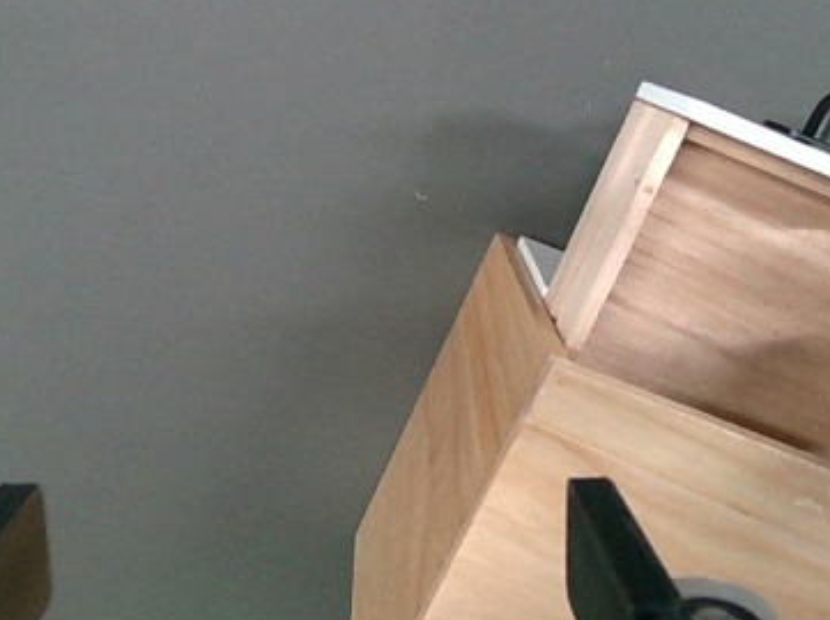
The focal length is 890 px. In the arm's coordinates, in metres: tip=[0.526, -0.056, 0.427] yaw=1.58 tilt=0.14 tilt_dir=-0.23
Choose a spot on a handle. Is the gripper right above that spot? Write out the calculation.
Handle: at (826, 113)
Going straight down, the gripper lands at: (372, 149)
Gap right in the picture: about 0.225 m
Gap up in the picture: about 0.039 m
Picture right, in the arm's axes = (cos(yaw), sin(yaw)) = (cos(1.58), sin(1.58)) = (-0.009, 1.000)
Picture up, in the arm's axes = (-sin(yaw), cos(yaw)) = (-1.000, -0.009)
Move = gap right * picture right + gap up * picture up = 0.225 * (-0.009, 1.000) + 0.039 * (-1.000, -0.009) = (-0.041, 0.225) m
Target = tip + move = (0.526, -0.056) + (-0.041, 0.225) = (0.485, 0.169) m
Length of the move = sqrt((-0.041)^2 + 0.225^2) = 0.229 m
Lined up (within 0.02 m)? 0.229 >= 0.02, so no
